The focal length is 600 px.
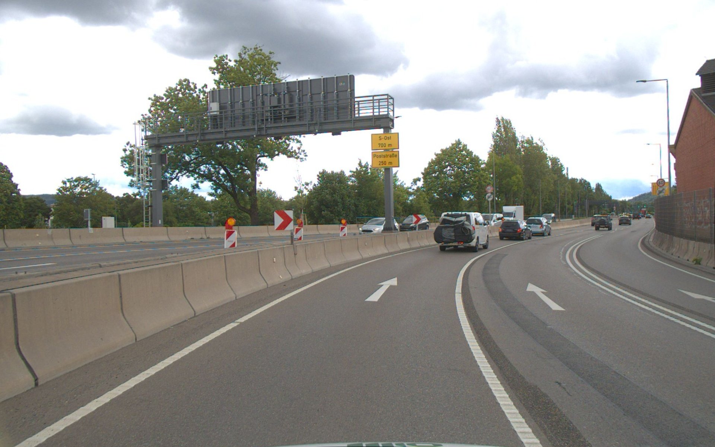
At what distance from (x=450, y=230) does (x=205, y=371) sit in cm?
2232

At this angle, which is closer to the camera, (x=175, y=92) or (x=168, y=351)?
(x=168, y=351)

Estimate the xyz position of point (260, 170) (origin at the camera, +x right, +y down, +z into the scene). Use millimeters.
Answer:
(-9463, -4349, 55335)

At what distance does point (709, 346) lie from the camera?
8.01m

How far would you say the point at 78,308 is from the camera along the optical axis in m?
6.28

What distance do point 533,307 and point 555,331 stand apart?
101 inches

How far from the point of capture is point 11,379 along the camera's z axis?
4961 mm

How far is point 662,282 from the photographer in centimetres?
1689

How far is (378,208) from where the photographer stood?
2659 inches

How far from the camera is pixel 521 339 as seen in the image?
8.15m

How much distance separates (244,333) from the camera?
8.06 metres

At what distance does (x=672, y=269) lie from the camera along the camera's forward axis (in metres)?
21.0

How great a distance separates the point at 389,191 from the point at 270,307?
5900cm

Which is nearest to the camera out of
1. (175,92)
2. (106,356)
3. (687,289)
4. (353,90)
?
(106,356)

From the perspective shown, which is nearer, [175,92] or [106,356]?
[106,356]

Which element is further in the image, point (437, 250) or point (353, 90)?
point (353, 90)

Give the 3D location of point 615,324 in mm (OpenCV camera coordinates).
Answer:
(4053, 1606, 9667)

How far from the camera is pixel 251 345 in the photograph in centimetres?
736

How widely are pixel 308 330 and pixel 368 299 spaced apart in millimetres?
3551

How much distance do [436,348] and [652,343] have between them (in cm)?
312

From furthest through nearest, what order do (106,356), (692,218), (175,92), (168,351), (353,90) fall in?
(175,92)
(353,90)
(692,218)
(168,351)
(106,356)

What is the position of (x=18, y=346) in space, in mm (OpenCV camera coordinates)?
(-3025, 1063, 5274)

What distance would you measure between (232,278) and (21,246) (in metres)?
17.8
